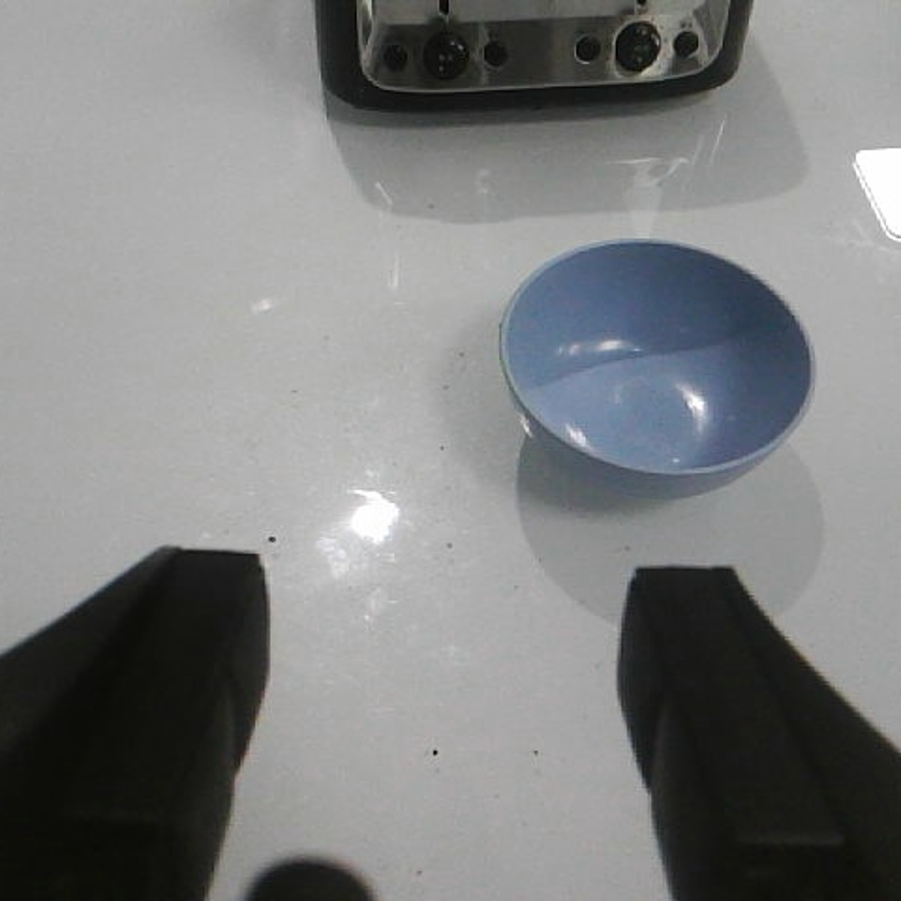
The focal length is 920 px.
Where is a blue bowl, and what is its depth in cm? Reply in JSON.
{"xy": [656, 365], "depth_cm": 45.6}
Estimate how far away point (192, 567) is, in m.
0.11
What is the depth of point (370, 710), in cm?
35.7
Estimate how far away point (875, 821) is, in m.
0.07
